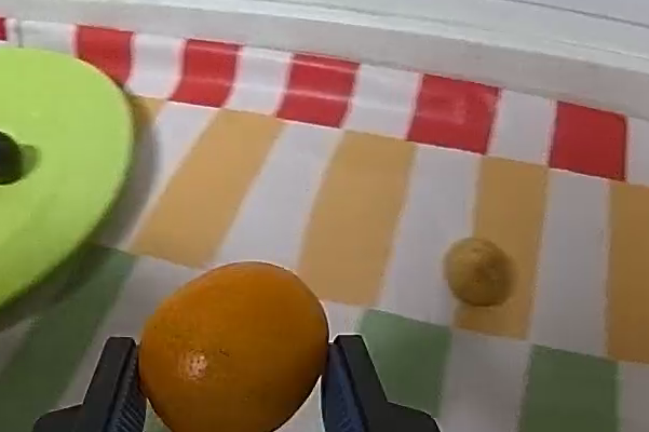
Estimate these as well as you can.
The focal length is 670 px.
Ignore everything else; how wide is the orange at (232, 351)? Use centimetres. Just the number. 3.5
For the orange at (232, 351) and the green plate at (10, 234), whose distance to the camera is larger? green plate
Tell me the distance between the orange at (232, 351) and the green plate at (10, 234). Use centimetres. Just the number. 21.2
